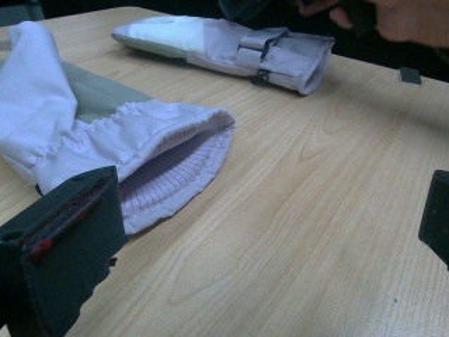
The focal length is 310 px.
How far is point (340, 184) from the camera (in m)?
0.198
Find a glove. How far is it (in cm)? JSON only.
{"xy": [281, 56], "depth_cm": 29.5}
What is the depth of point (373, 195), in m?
0.191
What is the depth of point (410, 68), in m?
0.367
